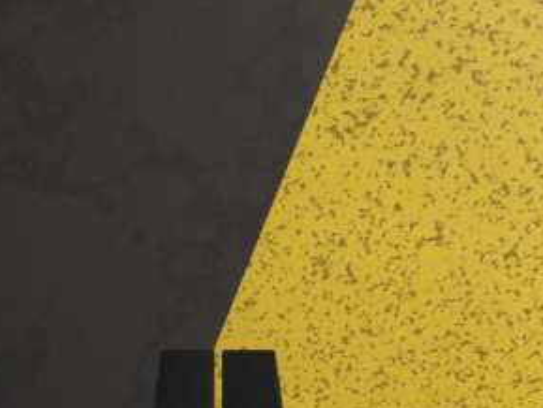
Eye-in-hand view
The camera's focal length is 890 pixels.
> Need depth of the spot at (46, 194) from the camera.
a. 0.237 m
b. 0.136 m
a
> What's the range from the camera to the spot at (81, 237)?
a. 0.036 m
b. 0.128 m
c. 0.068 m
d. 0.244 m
d
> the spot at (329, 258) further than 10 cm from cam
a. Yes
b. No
a
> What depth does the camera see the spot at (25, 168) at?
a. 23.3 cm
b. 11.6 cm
a
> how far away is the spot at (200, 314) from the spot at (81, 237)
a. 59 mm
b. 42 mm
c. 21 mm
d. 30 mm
b
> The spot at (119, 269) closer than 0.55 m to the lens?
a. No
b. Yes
b
